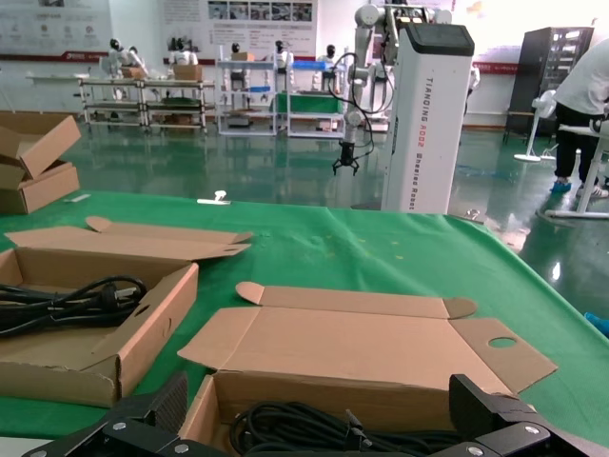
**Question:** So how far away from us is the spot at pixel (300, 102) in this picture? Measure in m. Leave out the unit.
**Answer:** 4.5

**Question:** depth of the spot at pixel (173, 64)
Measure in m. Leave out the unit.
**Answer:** 4.9

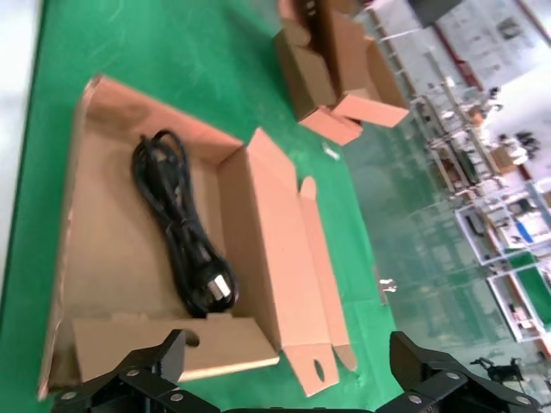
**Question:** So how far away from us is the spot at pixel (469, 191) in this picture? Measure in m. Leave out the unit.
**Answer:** 4.5

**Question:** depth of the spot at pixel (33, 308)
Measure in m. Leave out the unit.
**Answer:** 0.2

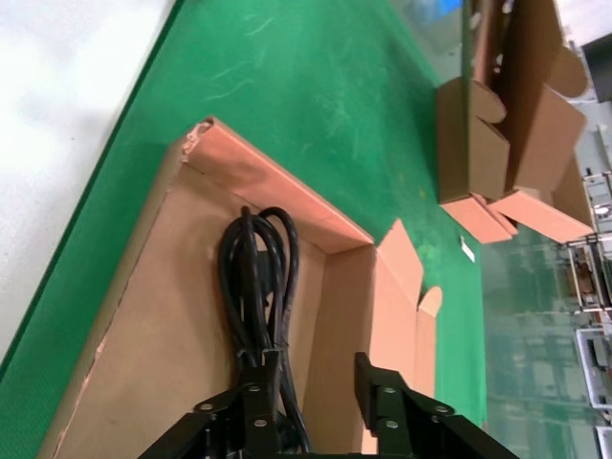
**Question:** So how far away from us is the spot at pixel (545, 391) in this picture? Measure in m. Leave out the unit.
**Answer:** 2.8

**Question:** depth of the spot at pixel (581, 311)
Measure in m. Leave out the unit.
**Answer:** 4.1

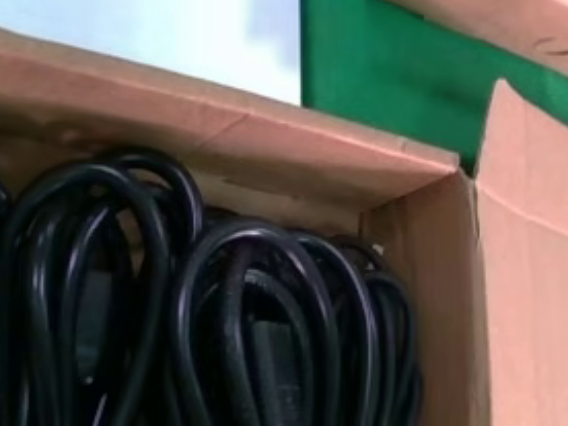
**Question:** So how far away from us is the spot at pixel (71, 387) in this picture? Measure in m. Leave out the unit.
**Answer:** 0.2

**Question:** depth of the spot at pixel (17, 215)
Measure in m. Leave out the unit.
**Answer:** 0.2

